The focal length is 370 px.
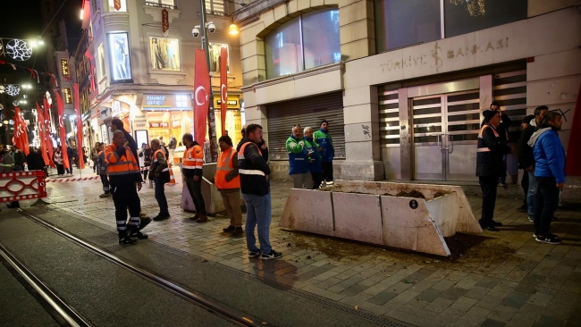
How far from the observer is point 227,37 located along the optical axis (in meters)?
25.5

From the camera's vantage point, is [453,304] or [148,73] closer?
[453,304]

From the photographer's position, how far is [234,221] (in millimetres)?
6887

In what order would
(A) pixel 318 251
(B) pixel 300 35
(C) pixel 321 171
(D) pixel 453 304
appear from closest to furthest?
(D) pixel 453 304 < (A) pixel 318 251 < (C) pixel 321 171 < (B) pixel 300 35

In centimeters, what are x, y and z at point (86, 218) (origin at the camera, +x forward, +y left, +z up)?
(941, 518, -140)

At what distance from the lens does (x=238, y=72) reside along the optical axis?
26.1 metres

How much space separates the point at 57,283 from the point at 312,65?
1051 centimetres

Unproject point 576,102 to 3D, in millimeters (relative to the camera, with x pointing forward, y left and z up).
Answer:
(7328, -5659, 1210)

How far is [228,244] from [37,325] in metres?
2.98

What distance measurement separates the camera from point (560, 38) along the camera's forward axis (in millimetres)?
7754

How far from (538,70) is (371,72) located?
170 inches

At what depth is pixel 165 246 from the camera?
6.45 meters

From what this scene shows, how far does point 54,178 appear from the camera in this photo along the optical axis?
23.0m

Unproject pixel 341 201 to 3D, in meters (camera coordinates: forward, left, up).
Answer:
(5.96, -0.81, -0.61)

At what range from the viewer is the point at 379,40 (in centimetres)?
1141

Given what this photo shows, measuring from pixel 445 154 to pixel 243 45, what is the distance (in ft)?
31.1

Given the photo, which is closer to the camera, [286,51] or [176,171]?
[286,51]

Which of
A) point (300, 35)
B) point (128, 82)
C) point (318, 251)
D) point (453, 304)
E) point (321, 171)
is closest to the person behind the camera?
point (453, 304)

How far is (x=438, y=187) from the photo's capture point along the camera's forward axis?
610 centimetres

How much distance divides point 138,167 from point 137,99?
55.9ft

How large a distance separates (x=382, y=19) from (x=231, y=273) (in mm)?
9329

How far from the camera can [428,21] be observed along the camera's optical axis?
33.6 ft

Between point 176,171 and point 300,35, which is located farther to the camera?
point 176,171
